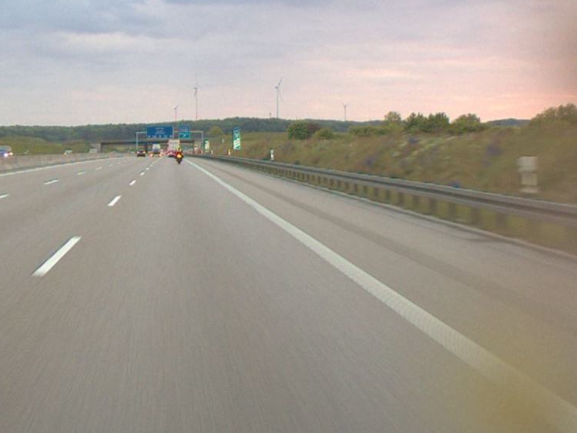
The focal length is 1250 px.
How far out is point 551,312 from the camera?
12067 millimetres

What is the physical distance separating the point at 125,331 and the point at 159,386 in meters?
2.38

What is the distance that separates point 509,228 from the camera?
22312 millimetres

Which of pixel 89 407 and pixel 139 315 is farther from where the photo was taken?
pixel 139 315

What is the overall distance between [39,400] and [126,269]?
8.08 meters

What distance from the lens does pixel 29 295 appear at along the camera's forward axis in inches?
502

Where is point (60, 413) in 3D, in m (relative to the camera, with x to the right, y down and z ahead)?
(-1.32, 1.08, 7.21)

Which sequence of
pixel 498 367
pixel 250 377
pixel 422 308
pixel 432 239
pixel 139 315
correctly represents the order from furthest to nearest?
pixel 432 239 > pixel 422 308 > pixel 139 315 > pixel 498 367 > pixel 250 377

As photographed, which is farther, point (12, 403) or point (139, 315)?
point (139, 315)

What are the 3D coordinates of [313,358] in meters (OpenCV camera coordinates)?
(0.17, 0.98, 9.25)

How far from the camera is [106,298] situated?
41.2 feet

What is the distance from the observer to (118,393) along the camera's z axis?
25.8ft

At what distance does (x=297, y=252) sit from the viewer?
1851 centimetres

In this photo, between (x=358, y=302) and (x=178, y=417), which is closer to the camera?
(x=178, y=417)

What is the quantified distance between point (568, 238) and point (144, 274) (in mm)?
7683

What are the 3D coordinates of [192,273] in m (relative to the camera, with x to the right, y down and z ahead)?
(-1.18, 0.66, 15.29)

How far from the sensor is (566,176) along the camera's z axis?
1129 inches

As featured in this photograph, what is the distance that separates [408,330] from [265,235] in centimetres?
1118

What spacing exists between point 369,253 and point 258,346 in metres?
8.78

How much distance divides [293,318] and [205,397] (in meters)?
3.68

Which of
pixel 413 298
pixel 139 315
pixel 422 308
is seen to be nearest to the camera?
pixel 139 315

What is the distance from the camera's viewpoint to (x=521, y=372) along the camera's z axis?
8857 mm

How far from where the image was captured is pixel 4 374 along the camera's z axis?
833 cm
